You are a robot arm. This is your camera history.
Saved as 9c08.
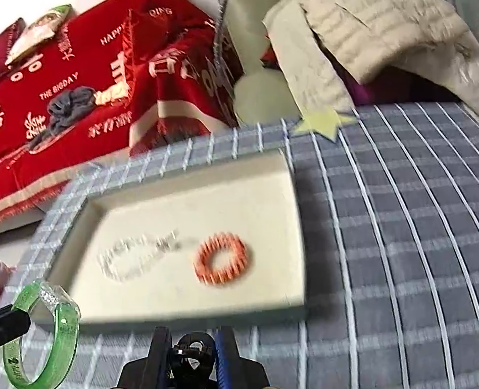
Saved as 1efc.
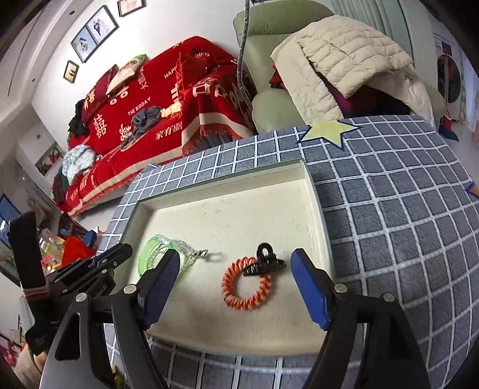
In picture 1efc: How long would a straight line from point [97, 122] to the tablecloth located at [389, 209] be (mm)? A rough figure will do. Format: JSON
{"answer_mm": 2325}

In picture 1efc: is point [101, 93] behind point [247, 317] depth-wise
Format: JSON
{"answer": true}

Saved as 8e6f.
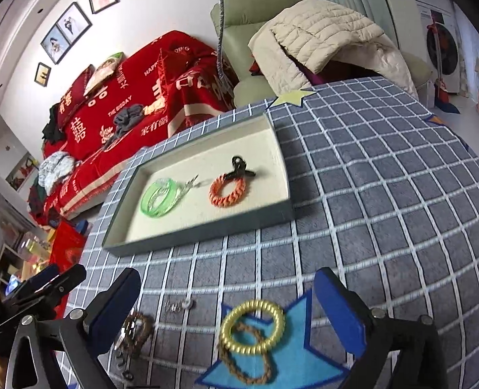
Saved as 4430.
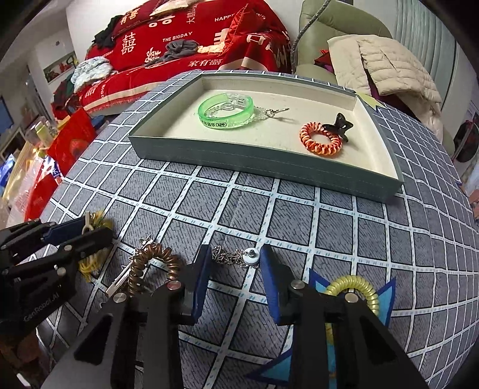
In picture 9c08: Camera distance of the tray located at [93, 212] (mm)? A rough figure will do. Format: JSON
{"answer_mm": 423}

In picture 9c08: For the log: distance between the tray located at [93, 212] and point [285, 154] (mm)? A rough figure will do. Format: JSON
{"answer_mm": 283}

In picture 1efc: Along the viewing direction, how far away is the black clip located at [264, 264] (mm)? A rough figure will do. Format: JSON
{"answer_mm": 163}

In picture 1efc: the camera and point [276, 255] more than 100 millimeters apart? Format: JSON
{"answer": true}

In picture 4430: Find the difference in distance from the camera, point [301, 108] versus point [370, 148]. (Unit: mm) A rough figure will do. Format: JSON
{"answer_mm": 56}

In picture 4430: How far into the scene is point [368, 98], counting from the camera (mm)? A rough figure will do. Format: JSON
{"answer_mm": 291}

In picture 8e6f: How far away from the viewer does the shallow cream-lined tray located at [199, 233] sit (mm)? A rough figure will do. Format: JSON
{"answer_mm": 229}

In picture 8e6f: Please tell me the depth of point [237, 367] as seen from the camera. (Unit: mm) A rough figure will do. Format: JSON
{"answer_mm": 130}

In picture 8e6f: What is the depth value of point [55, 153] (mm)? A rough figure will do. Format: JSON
{"answer_mm": 1619}

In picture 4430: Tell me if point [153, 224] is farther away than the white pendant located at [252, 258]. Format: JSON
{"answer": true}

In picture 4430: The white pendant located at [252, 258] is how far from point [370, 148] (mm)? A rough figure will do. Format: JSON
{"answer_mm": 208}

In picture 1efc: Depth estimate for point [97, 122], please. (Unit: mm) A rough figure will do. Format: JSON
{"answer_mm": 1463}

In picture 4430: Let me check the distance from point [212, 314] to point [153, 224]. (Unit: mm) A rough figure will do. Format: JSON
{"answer_mm": 89}

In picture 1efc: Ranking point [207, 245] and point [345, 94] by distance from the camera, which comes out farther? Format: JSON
{"answer": "point [345, 94]"}

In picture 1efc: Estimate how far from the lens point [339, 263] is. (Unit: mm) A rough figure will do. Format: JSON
{"answer_mm": 153}

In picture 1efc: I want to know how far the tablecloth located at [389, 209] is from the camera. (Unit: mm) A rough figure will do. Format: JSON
{"answer_mm": 157}

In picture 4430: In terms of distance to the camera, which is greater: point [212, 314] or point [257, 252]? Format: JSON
{"answer": "point [257, 252]"}

